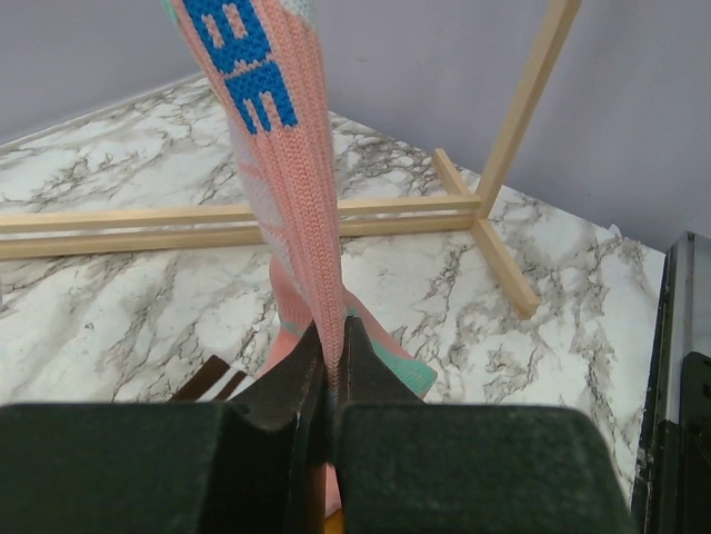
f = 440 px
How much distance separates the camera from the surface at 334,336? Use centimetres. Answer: Roughly 11.0 cm.
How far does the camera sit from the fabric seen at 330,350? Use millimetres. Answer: The fabric seen at 330,350 sits about 111 mm away.
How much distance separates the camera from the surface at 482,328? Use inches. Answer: About 16.0 in from the camera.
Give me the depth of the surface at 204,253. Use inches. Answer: 16.8 in from the camera.
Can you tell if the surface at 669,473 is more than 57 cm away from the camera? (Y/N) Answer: N
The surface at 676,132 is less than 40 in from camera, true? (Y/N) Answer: Y
